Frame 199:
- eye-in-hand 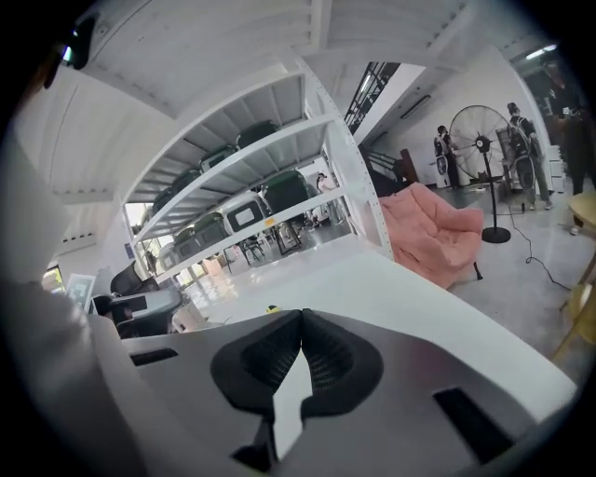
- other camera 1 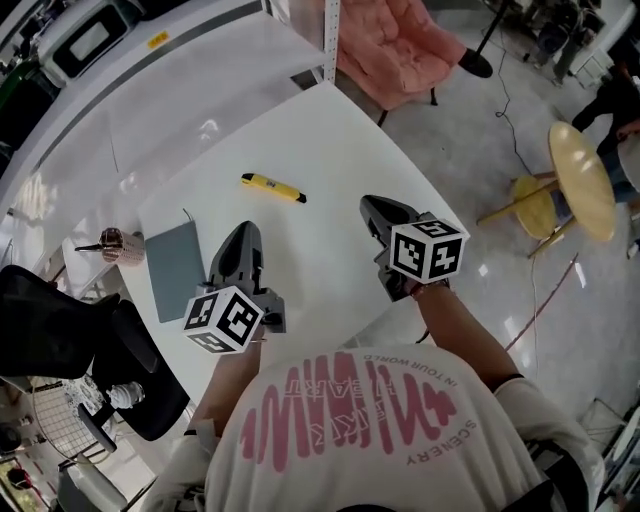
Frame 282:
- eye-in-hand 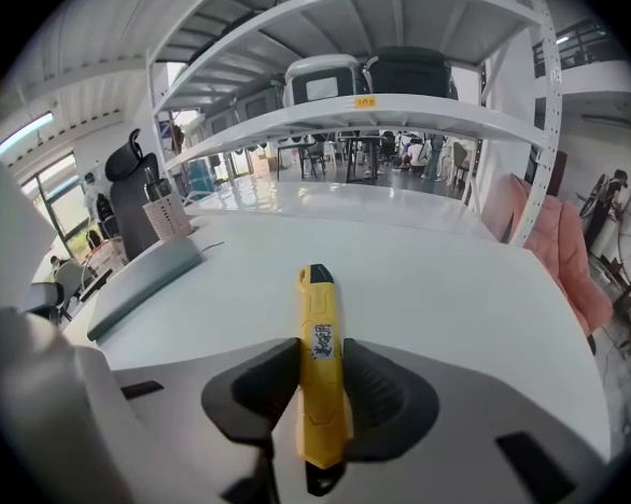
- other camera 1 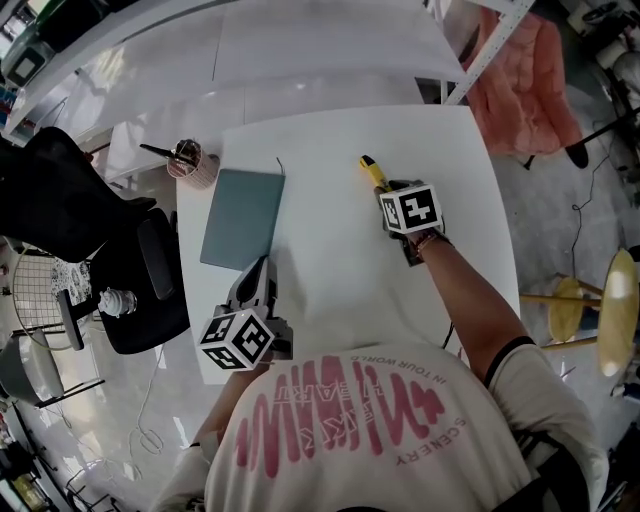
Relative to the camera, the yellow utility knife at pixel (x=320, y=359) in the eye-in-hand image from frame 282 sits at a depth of 9.5 centimetres.
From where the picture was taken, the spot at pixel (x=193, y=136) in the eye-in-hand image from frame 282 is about 88.4 centimetres away.
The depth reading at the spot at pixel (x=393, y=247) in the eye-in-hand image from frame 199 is 97.0 centimetres.
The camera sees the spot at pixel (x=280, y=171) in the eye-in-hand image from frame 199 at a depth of 129.5 centimetres.
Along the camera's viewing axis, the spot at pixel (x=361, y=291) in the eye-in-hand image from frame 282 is 15.7 centimetres out.
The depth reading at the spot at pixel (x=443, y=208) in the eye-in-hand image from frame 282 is 75.8 centimetres.
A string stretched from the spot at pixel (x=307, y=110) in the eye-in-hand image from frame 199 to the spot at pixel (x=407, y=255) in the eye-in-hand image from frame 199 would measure 157.1 centimetres.
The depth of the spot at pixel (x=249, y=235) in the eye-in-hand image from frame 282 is 27.7 centimetres.
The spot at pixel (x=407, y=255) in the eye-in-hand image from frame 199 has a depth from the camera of 87.5 centimetres.
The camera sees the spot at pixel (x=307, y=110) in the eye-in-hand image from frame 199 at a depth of 108.4 centimetres.
